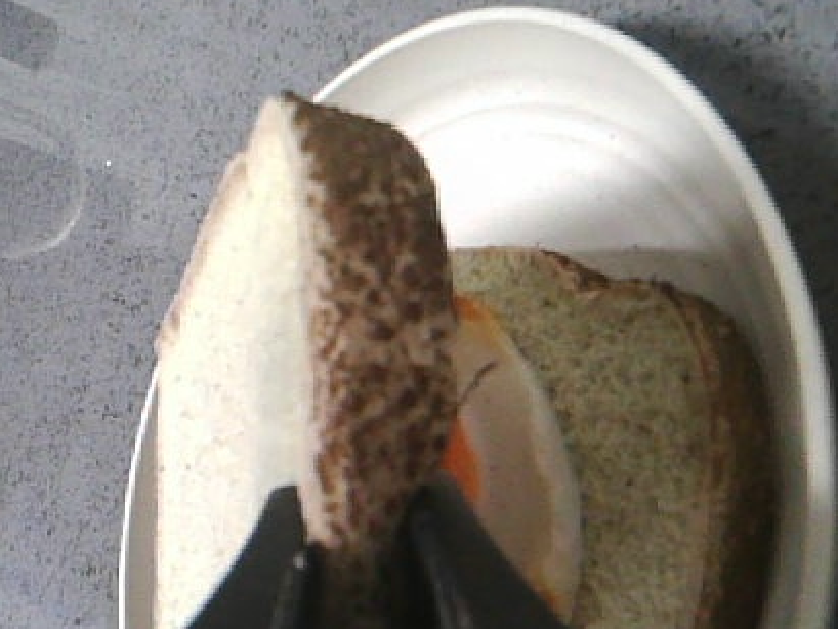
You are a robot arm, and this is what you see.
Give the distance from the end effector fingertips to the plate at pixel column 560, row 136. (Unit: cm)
Roughly 12.2 centimetres.

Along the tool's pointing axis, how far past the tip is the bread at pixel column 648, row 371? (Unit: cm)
Roughly 5.1 centimetres.

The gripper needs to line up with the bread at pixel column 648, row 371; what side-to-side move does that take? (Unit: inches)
Right 1.8 inches.

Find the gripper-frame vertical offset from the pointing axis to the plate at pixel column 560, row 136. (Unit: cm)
Up 2.5 centimetres.

